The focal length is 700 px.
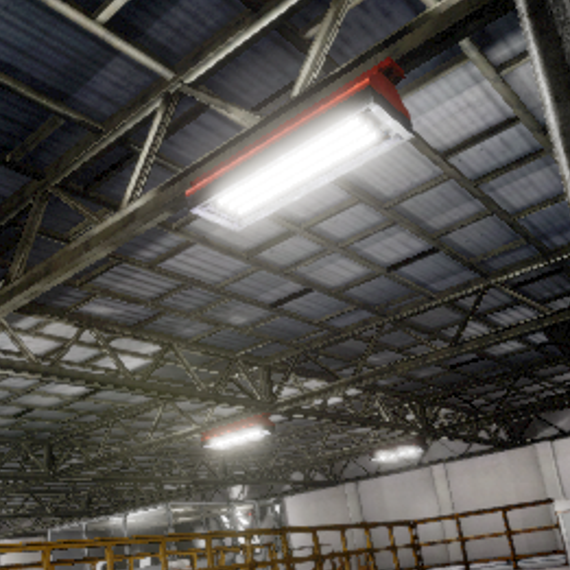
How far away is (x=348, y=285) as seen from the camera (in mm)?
11771

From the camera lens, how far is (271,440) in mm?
23264

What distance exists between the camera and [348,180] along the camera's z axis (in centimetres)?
882

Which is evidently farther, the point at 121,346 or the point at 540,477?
the point at 540,477

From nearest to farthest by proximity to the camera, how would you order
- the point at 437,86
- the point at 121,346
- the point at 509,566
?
the point at 437,86 → the point at 121,346 → the point at 509,566

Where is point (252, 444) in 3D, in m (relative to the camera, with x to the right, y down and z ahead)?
(-1.17, 5.54, 23.69)

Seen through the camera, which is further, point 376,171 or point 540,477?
point 540,477

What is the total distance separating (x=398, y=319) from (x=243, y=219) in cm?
824

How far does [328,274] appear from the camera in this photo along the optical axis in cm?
1129

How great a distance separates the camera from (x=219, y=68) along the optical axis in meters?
6.36

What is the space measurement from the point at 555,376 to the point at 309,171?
1780 cm

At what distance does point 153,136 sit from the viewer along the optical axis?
21.4ft

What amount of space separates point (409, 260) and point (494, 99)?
3.64 meters

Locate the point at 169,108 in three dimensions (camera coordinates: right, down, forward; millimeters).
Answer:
(-1057, -1491, 6481)

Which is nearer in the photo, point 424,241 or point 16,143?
point 16,143

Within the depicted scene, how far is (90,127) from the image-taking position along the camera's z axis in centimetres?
683

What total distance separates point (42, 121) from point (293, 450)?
2150 centimetres

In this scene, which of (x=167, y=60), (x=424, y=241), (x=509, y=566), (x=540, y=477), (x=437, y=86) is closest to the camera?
(x=167, y=60)

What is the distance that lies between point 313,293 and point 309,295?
95mm

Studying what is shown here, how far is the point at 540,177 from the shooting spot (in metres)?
9.73

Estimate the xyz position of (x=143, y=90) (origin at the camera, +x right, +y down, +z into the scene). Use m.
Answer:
(-1.32, -1.69, 6.65)

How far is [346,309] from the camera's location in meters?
12.8

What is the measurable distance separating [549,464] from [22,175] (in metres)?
23.0
